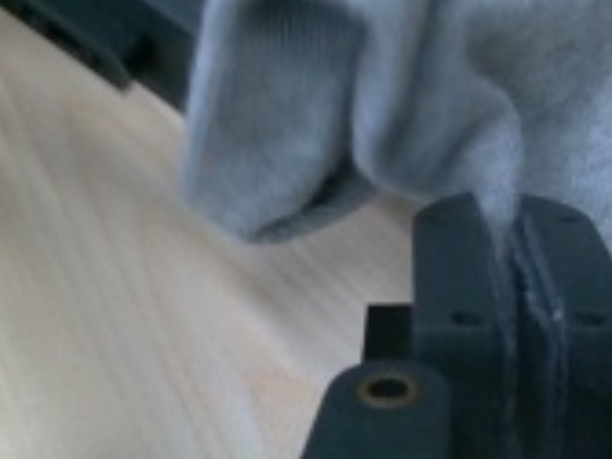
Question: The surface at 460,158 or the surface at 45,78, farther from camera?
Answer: the surface at 45,78

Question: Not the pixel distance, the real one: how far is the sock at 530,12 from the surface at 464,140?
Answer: 1.8 cm

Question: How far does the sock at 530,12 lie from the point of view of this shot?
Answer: 9.4 cm

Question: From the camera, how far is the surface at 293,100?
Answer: 9.6 cm

